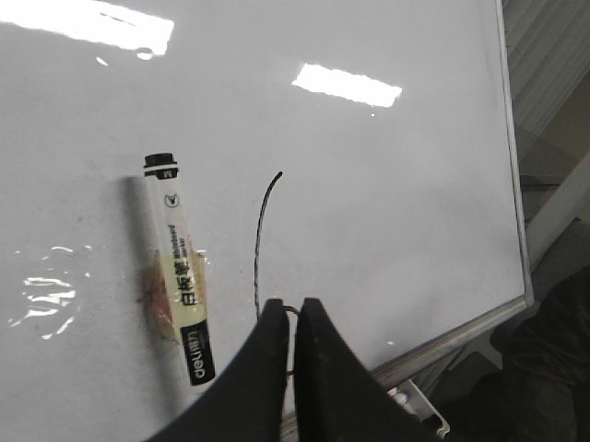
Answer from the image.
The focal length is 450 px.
<question>What's the distance from my viewpoint to the spot at (74,191) in centimeters? Roughly is fine.</question>
<answer>20</answer>
<question>What's the distance from my viewpoint to the spot at (98,174) in centimeters? Roughly is fine.</question>
<answer>21</answer>
<question>What's the distance from my viewpoint to the spot at (123,256) in centimeters? Roughly is fine.</question>
<answer>22</answer>
